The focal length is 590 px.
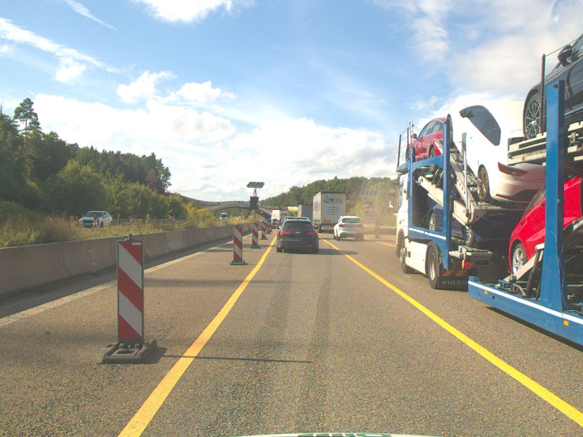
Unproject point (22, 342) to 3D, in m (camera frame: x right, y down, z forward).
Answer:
(-3.13, 1.37, 6.98)

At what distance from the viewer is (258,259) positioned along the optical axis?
68.8 feet

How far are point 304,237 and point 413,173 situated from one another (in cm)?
981

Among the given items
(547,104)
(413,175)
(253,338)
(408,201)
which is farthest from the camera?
(408,201)

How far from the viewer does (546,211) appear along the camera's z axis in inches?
334

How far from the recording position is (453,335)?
25.1 ft

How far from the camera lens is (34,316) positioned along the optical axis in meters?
8.76

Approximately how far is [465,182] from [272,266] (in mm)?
7782

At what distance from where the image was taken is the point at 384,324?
27.6 ft

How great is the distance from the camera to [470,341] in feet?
24.3

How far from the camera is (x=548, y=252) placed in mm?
8414

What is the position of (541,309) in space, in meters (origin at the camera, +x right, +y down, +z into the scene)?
(3.28, 1.15, 7.62)

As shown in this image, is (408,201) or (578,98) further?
(408,201)

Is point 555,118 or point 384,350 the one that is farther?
point 555,118

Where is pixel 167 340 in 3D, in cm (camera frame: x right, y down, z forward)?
(-142, 133, 680)

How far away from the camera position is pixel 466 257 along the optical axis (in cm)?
1216

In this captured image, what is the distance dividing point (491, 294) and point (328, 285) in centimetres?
459

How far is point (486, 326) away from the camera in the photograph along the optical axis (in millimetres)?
8377

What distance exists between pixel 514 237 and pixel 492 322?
2.64m

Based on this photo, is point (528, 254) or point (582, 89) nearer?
point (582, 89)

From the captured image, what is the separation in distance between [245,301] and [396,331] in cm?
338

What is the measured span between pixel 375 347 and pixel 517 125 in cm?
552

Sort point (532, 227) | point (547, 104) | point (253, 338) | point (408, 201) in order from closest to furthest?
point (253, 338)
point (547, 104)
point (532, 227)
point (408, 201)
